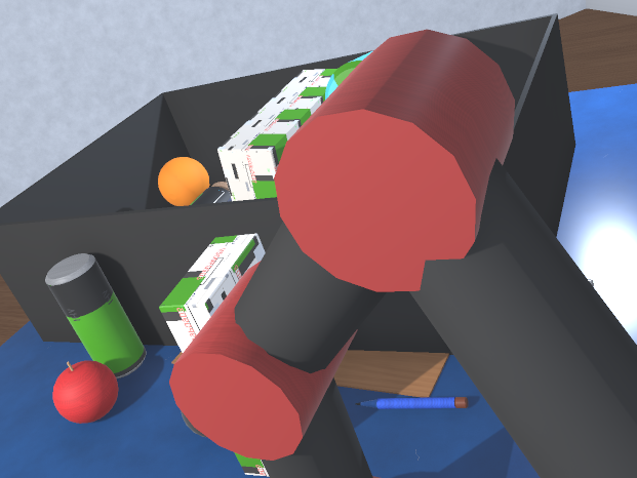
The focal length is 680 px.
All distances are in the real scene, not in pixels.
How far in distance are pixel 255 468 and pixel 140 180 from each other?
0.586m

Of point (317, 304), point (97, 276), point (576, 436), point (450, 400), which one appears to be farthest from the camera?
point (97, 276)

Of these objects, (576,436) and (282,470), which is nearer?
(576,436)

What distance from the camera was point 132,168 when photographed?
1.001 meters

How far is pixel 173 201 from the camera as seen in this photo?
947 millimetres

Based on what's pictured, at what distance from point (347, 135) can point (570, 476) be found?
137 millimetres

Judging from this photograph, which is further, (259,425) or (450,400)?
(450,400)

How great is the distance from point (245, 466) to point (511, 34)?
0.584 m

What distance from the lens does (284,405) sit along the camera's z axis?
1.039 ft

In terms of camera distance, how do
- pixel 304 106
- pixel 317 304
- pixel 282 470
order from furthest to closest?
pixel 304 106, pixel 282 470, pixel 317 304

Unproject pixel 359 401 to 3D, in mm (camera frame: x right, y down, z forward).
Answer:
(35, 141, 585)

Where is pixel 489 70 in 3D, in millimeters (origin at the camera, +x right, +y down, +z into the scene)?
(67, -66, 263)

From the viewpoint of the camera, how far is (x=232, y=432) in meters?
0.346

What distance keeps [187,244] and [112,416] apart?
191mm

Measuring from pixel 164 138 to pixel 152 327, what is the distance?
0.412 metres

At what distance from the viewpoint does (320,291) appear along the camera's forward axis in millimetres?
283

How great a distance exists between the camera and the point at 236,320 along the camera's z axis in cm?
33.2

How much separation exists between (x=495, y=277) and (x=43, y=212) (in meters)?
0.751

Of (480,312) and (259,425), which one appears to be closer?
(480,312)

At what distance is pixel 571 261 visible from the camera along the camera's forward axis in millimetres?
241

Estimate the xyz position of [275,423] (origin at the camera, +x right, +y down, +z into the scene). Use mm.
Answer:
(-21, 89, 327)

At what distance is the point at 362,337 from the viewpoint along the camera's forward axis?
631 millimetres

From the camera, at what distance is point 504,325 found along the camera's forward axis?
0.229 m
